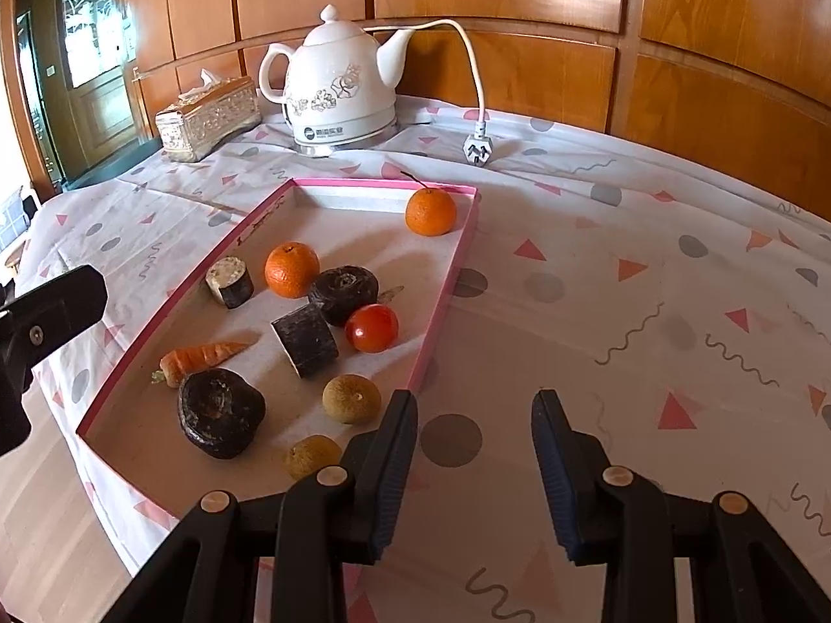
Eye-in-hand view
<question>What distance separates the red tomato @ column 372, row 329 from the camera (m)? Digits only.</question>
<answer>0.216</answer>
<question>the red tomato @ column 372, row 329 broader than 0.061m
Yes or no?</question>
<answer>no</answer>
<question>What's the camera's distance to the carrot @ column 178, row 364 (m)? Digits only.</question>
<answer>0.191</answer>
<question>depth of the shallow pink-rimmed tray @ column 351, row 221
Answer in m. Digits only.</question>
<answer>0.337</answer>
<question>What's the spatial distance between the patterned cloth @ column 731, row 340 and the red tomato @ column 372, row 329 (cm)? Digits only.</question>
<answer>25.2</answer>
